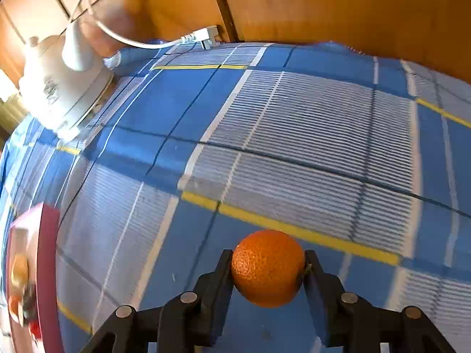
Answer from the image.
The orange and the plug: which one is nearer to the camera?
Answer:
orange
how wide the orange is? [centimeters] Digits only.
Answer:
3.5
